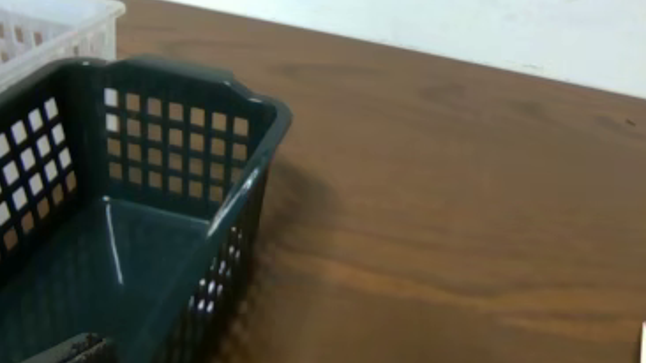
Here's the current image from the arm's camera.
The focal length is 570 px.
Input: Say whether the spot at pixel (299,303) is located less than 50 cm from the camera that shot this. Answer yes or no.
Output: yes
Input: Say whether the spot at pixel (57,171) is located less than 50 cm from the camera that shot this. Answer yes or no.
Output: yes
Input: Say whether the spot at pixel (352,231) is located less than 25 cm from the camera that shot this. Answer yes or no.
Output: no
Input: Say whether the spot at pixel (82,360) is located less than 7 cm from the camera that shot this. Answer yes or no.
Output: no
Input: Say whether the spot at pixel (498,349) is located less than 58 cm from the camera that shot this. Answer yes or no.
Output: yes
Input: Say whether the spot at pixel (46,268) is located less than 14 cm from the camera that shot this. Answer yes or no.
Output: no
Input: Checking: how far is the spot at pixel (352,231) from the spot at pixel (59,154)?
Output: about 16.6 cm
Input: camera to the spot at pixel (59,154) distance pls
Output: about 31.0 cm
